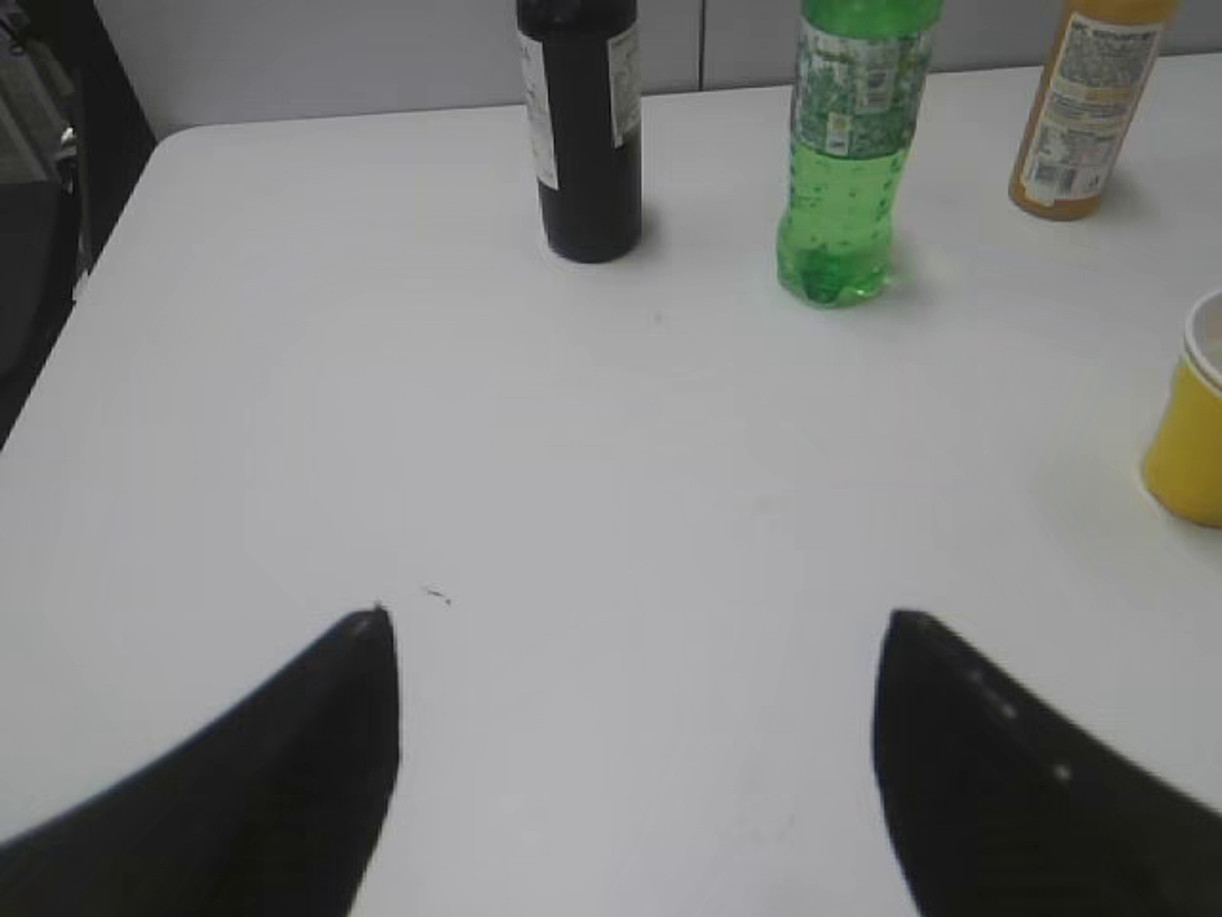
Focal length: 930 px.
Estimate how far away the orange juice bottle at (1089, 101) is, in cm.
47.0
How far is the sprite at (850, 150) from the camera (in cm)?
42.2
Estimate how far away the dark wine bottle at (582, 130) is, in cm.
47.8
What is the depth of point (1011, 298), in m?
0.491
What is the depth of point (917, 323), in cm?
48.0
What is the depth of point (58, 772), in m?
0.327
